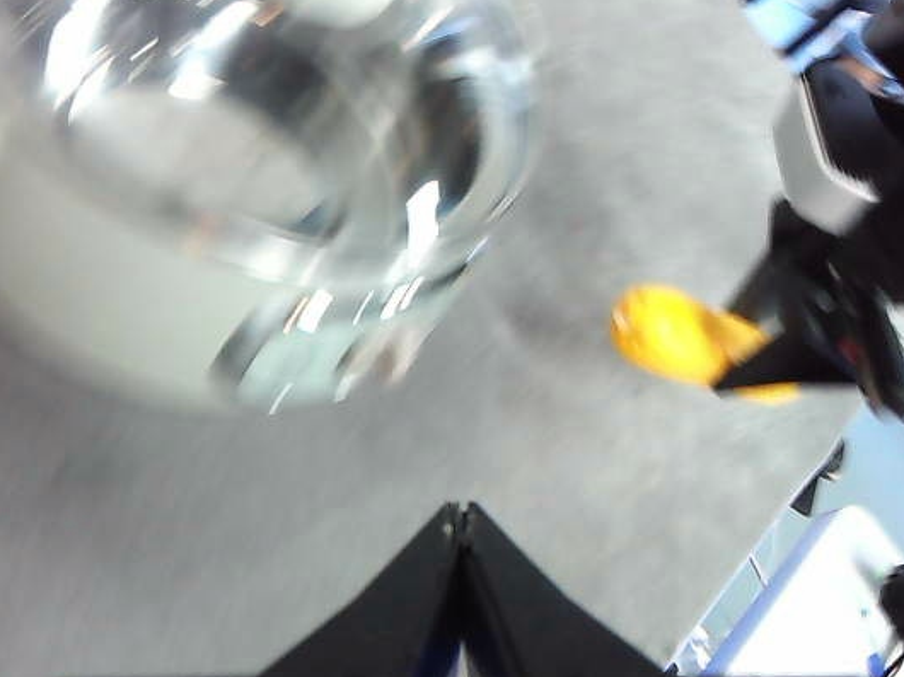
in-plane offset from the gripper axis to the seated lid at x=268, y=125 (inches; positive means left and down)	4.3, -1.9
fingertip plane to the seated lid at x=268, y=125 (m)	0.350
